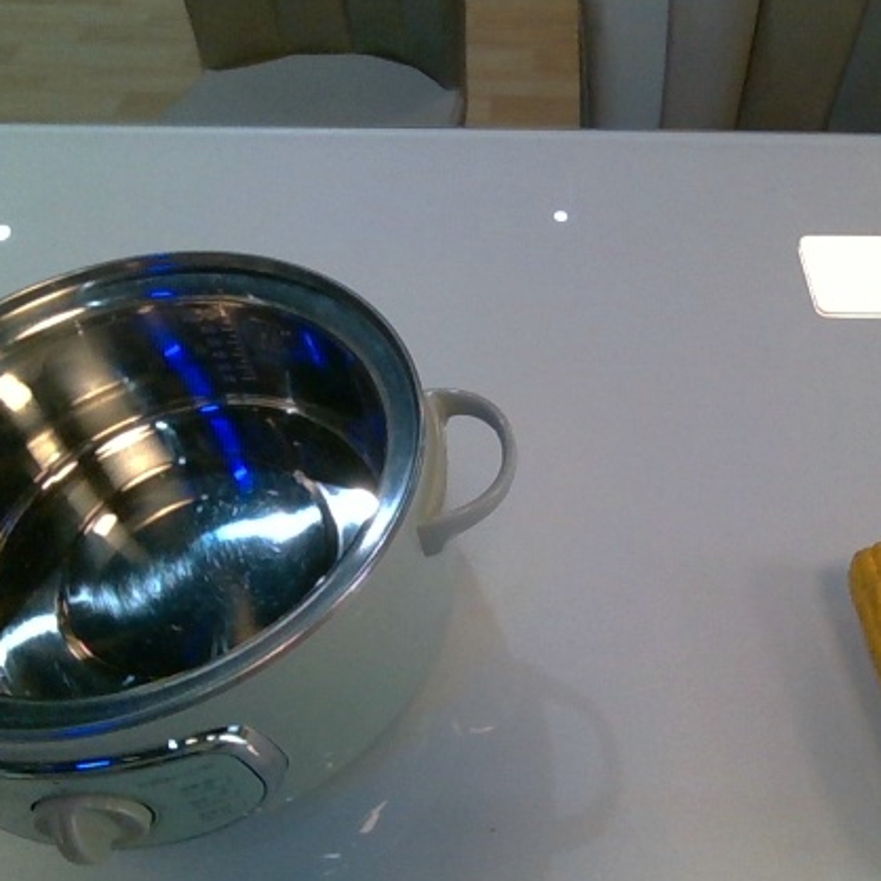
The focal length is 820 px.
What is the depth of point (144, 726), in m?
0.268
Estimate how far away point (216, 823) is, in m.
0.312
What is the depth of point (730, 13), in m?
1.085
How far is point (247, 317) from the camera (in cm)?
41.4
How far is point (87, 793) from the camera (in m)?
0.281
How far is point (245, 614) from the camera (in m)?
0.406
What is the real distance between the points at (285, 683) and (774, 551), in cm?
29.8
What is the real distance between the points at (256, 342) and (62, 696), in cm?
18.9
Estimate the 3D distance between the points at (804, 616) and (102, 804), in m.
0.348
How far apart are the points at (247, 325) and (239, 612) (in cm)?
14.5
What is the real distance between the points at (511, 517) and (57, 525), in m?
0.254
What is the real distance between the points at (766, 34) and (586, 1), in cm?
26.2
